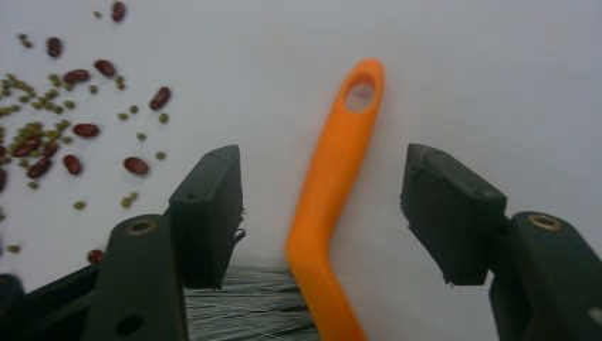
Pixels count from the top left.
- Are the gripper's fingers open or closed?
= The gripper's fingers are open.
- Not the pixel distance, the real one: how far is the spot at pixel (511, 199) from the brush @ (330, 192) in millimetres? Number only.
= 90
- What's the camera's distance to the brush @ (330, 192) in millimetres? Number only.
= 148
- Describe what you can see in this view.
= A brush with an orange handle and grey bristles lies on a white surface between two dark gripper fingers. Dark red beans and small green beans are scattered on the left side.
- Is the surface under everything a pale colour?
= Yes, it is whitish.
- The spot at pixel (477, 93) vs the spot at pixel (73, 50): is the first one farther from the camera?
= no
